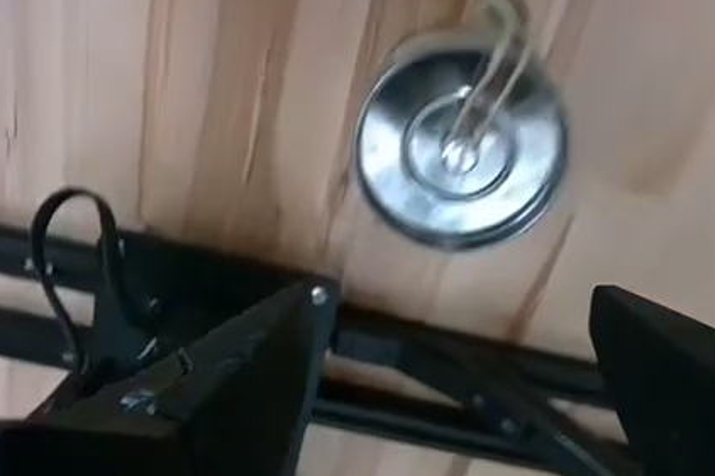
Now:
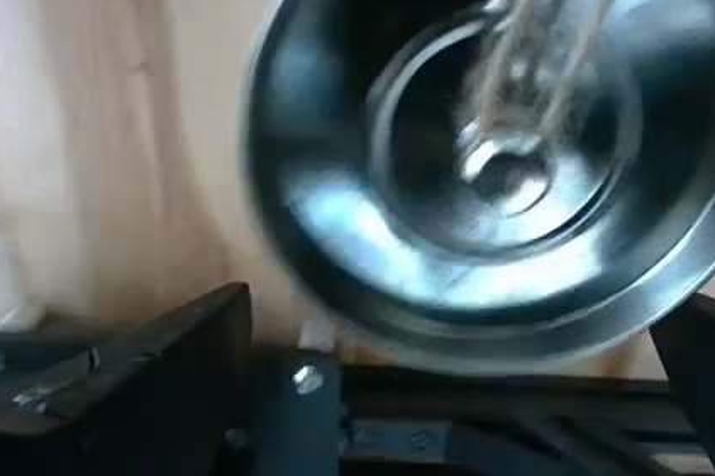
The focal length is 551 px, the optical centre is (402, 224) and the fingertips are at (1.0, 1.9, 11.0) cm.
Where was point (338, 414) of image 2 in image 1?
[331, 328]
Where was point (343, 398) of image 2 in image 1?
[336, 316]
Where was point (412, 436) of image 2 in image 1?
[376, 346]
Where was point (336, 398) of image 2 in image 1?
[332, 315]
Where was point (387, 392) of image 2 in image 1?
[362, 319]
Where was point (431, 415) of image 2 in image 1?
[389, 336]
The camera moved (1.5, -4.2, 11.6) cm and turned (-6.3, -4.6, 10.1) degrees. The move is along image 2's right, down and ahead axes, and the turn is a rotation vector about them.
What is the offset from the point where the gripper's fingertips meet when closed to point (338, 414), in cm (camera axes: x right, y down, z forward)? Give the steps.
In image 1: (331, 328)
Lens distortion: small
Corrected for the turn = (331, 328) rotated by (6.3, 4.6, -10.1) degrees = (390, 273)
Shift in y = 273 - 414 = -141 px
Pixels from centre = 273 - 224 = 49 px
Depth = (focal length * move down - pixels from centre * move ahead) / shift = (551 * (-4.2) - 49 * 11.6) / (-141) = (-2314.2 - 568.4) / (-141) = -2882.6 / (-141) = 20.4 cm
Right of the camera = (x - centre x) * depth / focal length = (338 - 402) * 20.4 / 551 = -2.4 cm
Down from the camera = (y - centre y) * depth / focal length = (414 - 224) * 20.4 / 551 = 7.0 cm
Offset = (right, down, depth) - fingertips = (-2.4, 7.0, 20.4) - (1.0, 1.9, 11.0) = (-3.4, 5.1, 9.4) cm
Between the fingers? no
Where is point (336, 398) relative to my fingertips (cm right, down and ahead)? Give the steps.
In image 1: (332, 315)
Lens distortion: small
Corrected for the turn = (332, 315) rotated by (6.3, 4.6, -10.1) degrees = (388, 260)
Shift in y = 260 - 398 = -138 px
Pixels from centre = 260 - 224 = 36 px
Depth = (focal length * move down - pixels from centre * move ahead) / shift = (551 * (-4.2) - 36 * 11.6) / (-138) = (-2314.2 - 417.6) / (-138) = -2731.8 / (-138) = 19.8 cm
Right of the camera = (x - centre x) * depth / focal length = (336 - 402) * 19.8 / 551 = -2.4 cm
Down from the camera = (y - centre y) * depth / focal length = (398 - 224) * 19.8 / 551 = 6.3 cm
Offset = (right, down, depth) - fingertips = (-2.4, 6.3, 19.8) - (1.0, 1.9, 11.0) = (-3.4, 4.4, 8.8) cm
Between the fingers? no
